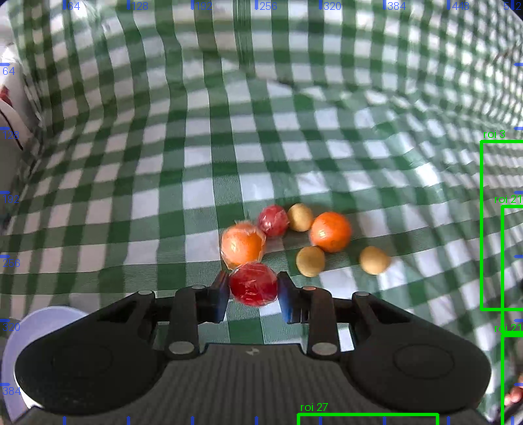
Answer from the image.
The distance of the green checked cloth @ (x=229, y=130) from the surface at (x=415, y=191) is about 0.254 m.
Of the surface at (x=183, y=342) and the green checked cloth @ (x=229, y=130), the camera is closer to the surface at (x=183, y=342).
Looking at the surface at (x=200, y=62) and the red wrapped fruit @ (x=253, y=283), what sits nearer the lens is the red wrapped fruit @ (x=253, y=283).
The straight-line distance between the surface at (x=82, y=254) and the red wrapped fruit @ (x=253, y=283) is 0.196 m.
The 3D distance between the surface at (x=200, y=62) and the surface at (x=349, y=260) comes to 0.337 m.
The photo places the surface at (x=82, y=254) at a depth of 0.206 m.
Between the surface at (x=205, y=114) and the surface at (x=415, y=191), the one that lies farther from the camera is the surface at (x=205, y=114).
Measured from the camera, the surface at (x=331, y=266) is 0.216 m away.
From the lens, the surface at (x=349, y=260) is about 0.219 m away.
